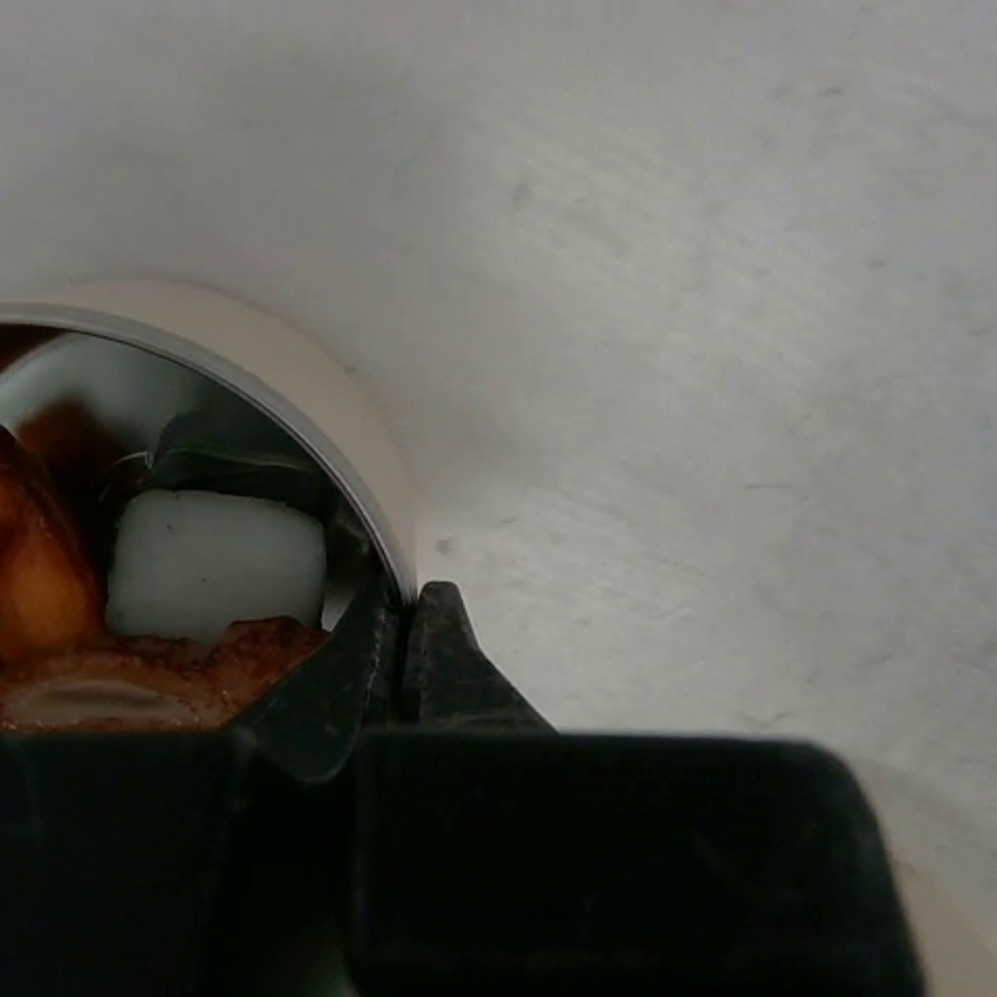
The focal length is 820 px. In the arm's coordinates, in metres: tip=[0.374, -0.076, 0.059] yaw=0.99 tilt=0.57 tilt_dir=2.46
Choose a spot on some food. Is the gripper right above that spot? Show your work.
Food: at (38, 590)
Going straight down, the gripper lands at: (412, 523)
Error right in the picture: about -0.072 m
Error up in the picture: about 0.000 m
Picture right, in the arm's axes = (cos(yaw), sin(yaw)) = (cos(0.99), sin(0.99)) = (0.549, 0.836)
Picture up, in the arm's axes = (-sin(yaw), cos(yaw)) = (-0.836, 0.549)
Move = error right * picture right + error up * picture up = -0.072 * (0.549, 0.836) + 0.000 * (-0.836, 0.549) = (-0.040, -0.060) m
Goal = tip + move = (0.374, -0.076) + (-0.040, -0.060) = (0.334, -0.136) m
Length of the move = sqrt((-0.040)^2 + (-0.060)^2) = 0.072 m
Lined up (within 0.02 m)? 0.072 >= 0.02, so no
